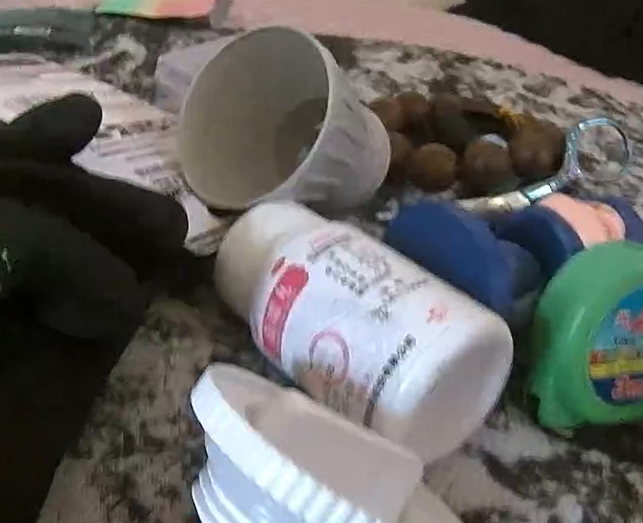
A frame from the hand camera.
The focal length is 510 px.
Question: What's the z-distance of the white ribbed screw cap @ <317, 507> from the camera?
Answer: About 7.2 centimetres

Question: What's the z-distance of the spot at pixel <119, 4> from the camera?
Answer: About 29.2 centimetres

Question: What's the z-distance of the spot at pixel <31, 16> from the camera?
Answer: About 26.5 centimetres

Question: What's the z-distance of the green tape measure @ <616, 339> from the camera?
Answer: About 12.3 centimetres

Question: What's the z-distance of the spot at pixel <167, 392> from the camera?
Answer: About 12.8 centimetres

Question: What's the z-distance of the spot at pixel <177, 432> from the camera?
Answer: About 12.0 centimetres

